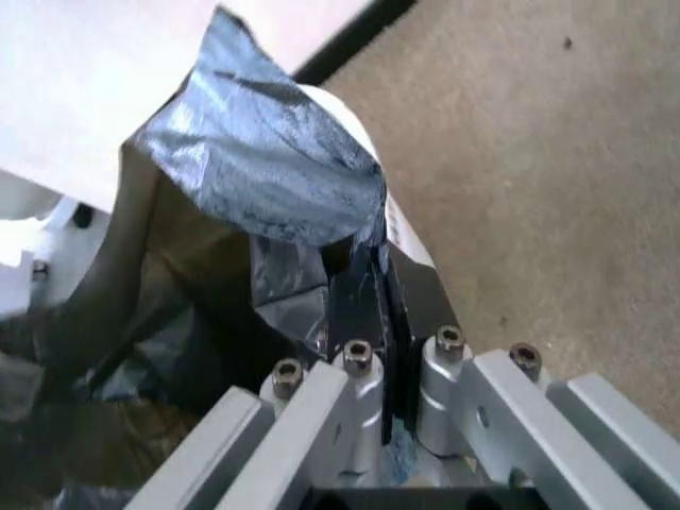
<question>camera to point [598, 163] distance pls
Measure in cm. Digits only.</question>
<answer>42.4</answer>
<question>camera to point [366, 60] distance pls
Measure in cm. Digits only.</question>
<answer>66.1</answer>
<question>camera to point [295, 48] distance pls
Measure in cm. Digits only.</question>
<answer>62.7</answer>
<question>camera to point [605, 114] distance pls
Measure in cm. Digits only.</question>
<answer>43.0</answer>
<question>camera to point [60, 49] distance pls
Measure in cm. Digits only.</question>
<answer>54.0</answer>
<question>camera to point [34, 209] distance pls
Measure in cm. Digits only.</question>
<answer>106.5</answer>
